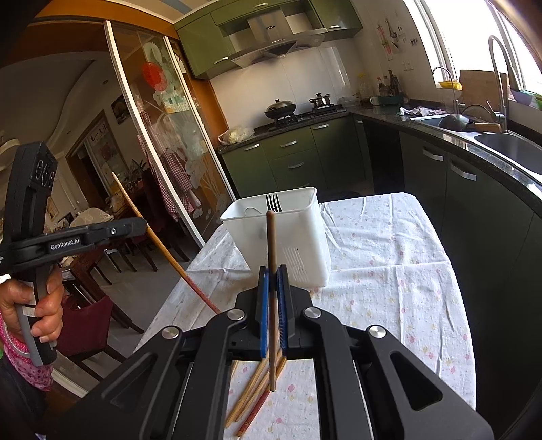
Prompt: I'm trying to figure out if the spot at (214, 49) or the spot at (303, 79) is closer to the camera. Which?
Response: The spot at (214, 49).

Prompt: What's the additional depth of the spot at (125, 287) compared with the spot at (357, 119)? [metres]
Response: 0.52 m.

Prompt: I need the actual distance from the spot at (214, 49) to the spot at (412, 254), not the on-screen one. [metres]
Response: 2.24 m.

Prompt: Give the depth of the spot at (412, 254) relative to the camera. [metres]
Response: 0.31 m.

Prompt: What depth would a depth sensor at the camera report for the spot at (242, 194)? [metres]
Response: 2.12 m.

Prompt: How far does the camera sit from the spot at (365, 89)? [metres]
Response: 1.75 m.

